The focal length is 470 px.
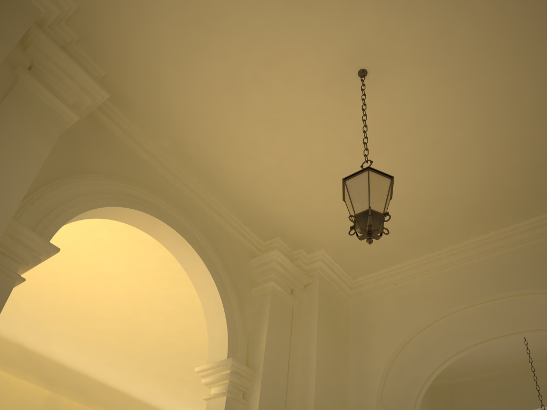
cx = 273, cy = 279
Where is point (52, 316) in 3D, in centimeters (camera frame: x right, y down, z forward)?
(-505, 85, 1070)

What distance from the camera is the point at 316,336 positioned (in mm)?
7137

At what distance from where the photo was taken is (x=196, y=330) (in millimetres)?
10601

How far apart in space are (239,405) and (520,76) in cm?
512

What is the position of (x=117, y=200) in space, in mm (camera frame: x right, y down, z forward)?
(-1851, -932, 5543)

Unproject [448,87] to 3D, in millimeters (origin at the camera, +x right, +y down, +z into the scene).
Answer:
(1997, -2190, 5325)

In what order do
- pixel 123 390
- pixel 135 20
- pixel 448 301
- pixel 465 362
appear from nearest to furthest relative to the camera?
pixel 135 20
pixel 448 301
pixel 465 362
pixel 123 390

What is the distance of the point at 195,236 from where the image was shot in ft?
21.5

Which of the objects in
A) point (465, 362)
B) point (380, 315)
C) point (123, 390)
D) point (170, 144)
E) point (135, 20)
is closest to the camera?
point (135, 20)

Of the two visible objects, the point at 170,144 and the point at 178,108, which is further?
the point at 170,144

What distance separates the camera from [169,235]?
6284mm

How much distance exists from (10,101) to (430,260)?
6139mm

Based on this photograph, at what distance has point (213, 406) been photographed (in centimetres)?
605

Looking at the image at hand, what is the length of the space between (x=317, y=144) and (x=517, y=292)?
3.54 metres

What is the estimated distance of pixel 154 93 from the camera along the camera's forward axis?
572 cm

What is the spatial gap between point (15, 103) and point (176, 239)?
2.45 metres

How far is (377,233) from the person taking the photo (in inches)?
150

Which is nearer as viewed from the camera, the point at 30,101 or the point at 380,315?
the point at 30,101

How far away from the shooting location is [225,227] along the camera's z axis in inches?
285

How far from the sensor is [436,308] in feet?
23.8

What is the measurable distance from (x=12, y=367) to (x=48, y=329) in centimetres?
318

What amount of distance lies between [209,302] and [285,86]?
9.93 ft
